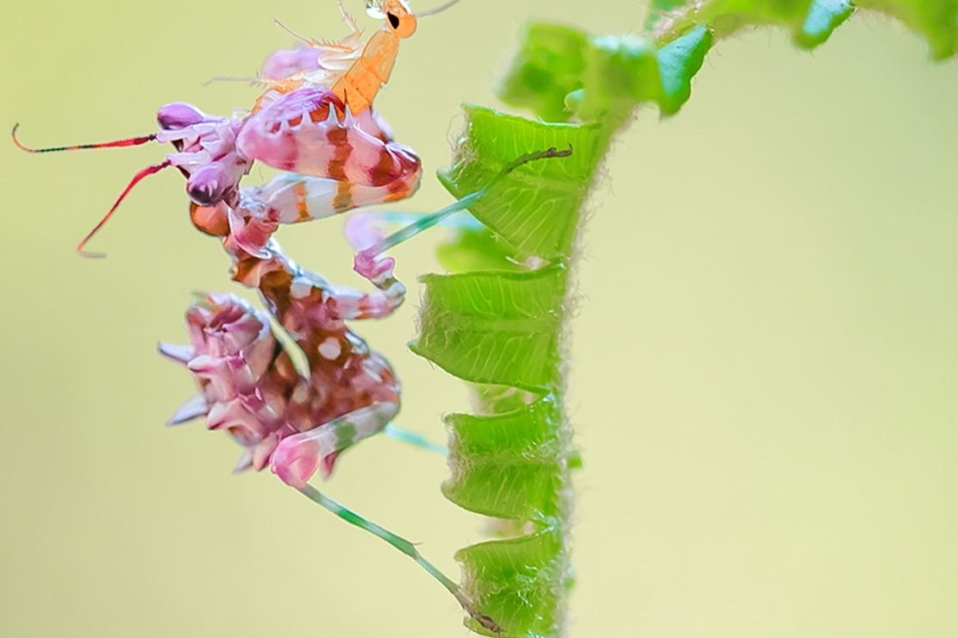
If I'm looking through this camera, how far away is the pink and white mantis body, in mm? Digits only.
=> 109
For my lab report, what is the width of the pink and white mantis body, in mm? Digits only.
=> 10
